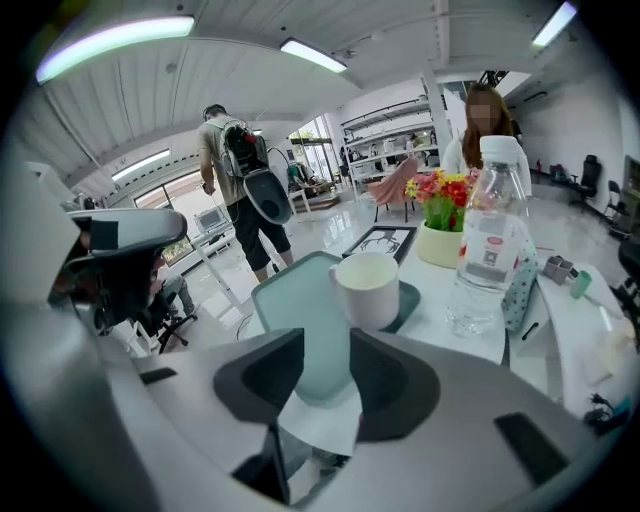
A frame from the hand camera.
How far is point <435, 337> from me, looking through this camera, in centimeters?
Close to 16.6 cm.
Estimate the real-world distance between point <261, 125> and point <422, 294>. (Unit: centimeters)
~471.3 cm
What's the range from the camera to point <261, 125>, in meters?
Roughly 2.981 m.
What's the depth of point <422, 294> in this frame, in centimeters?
23.4 cm or so.
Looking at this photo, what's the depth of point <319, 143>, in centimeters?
I'd say 543.2 cm.
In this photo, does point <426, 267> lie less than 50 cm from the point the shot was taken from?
yes
